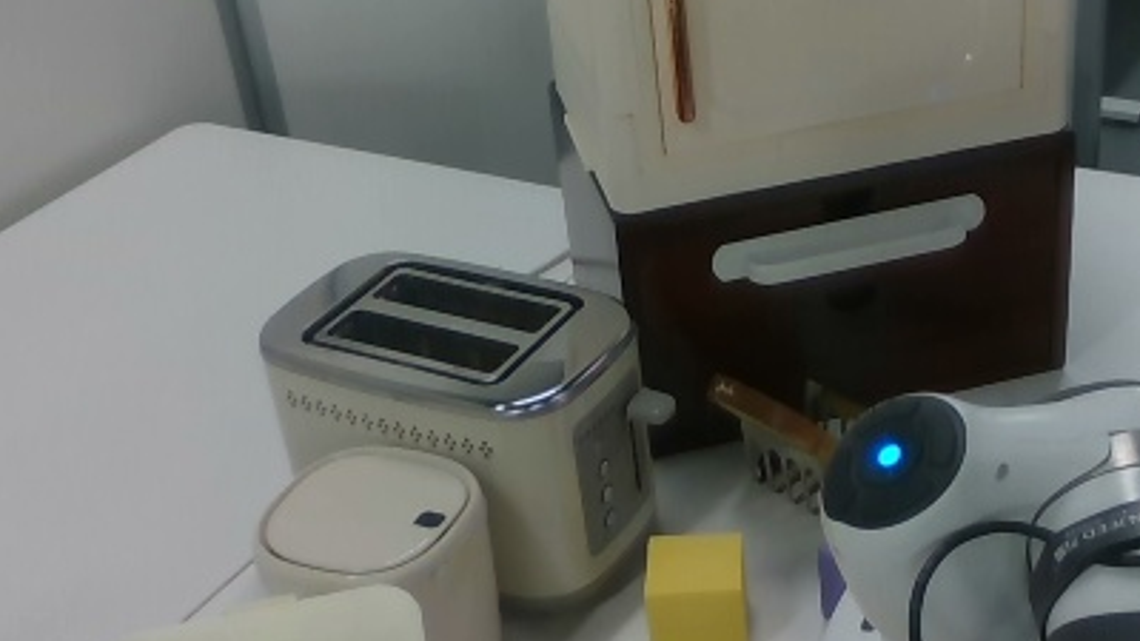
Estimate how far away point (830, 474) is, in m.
0.75
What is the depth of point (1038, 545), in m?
0.74
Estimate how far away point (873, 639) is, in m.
0.85
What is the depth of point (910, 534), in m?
0.71
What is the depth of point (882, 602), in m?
0.75
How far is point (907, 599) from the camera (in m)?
0.74
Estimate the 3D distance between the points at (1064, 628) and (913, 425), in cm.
10.4
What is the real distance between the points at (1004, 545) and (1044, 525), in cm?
1.9
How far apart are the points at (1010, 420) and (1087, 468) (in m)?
0.04
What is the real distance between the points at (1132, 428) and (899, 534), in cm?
11.1
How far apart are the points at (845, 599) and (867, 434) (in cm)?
16.3
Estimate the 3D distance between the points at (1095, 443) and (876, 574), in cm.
10.7
